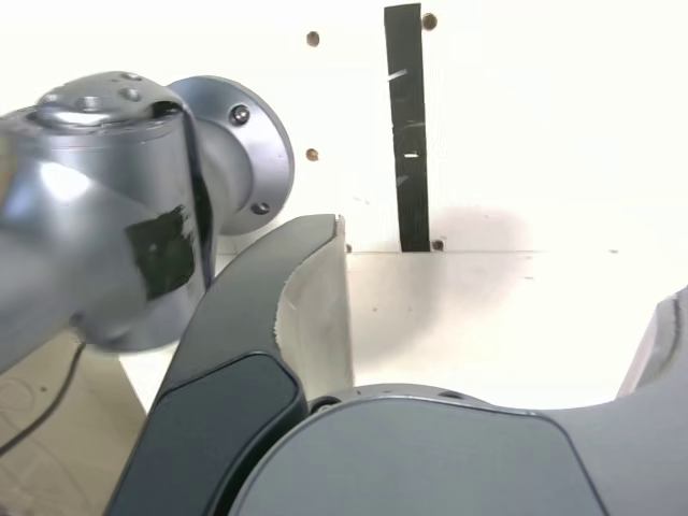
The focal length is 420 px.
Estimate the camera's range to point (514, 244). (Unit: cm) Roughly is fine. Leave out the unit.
28

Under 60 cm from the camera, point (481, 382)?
Yes.

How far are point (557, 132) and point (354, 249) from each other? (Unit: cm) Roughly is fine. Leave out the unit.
15

